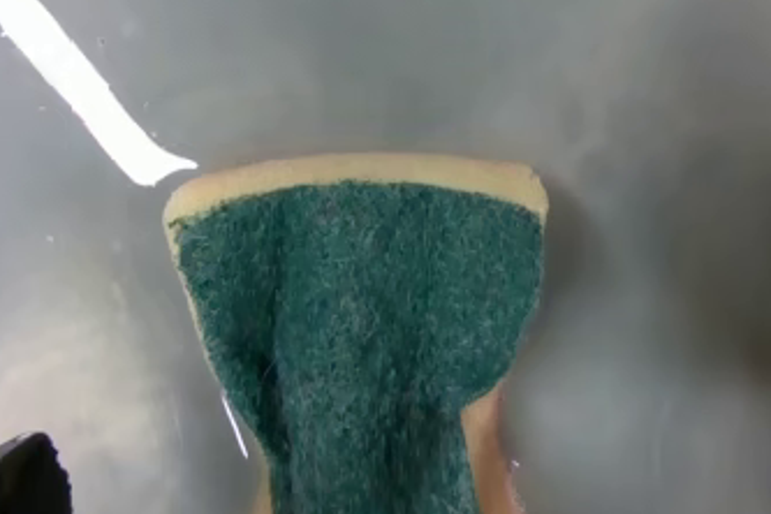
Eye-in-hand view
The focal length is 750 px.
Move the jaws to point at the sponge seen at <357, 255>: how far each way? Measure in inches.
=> Left by 0.4 inches, then up by 0.8 inches.
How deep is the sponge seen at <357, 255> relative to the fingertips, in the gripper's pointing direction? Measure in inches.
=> About 0.8 inches.
